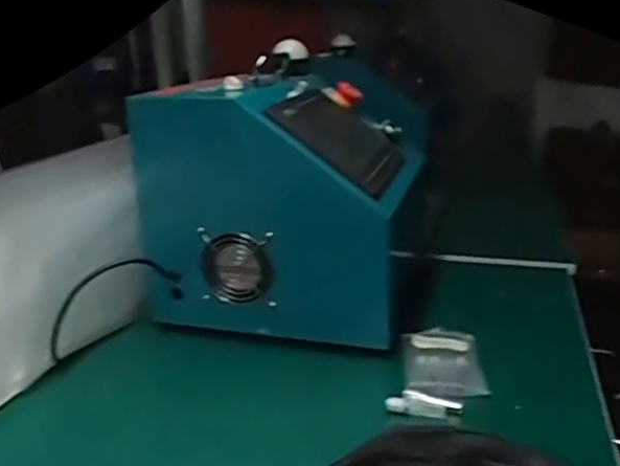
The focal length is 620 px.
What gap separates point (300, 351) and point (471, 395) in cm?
19.4

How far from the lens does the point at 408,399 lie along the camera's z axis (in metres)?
0.593

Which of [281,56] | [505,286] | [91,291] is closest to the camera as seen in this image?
[91,291]

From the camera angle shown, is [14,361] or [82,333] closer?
[14,361]

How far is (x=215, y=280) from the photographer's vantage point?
70.5 centimetres

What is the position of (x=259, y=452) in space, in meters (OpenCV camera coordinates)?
(-0.051, 0.223, 0.632)

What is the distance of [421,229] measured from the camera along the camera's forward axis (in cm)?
94.6

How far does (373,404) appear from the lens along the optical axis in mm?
617

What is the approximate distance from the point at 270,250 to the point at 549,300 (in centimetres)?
41.9

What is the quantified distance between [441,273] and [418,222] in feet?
0.300

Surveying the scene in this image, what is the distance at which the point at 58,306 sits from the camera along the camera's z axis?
0.643 metres

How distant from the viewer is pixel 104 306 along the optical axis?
27.61 inches

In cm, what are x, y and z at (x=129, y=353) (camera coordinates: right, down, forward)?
(-20.7, 13.8, 71.5)

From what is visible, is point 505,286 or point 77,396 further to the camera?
point 505,286

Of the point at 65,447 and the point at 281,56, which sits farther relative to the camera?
the point at 281,56

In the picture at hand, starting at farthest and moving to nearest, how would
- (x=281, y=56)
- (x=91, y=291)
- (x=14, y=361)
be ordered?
(x=281, y=56)
(x=91, y=291)
(x=14, y=361)

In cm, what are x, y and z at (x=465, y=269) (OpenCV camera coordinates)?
(23.7, 5.6, 95.0)

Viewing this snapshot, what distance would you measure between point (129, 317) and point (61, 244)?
14.3cm

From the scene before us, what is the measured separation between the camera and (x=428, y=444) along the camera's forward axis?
1.226ft

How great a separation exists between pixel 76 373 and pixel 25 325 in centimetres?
9.3

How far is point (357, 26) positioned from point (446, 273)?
85.4 cm

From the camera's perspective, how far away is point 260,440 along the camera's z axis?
64.2 cm

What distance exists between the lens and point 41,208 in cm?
61.9
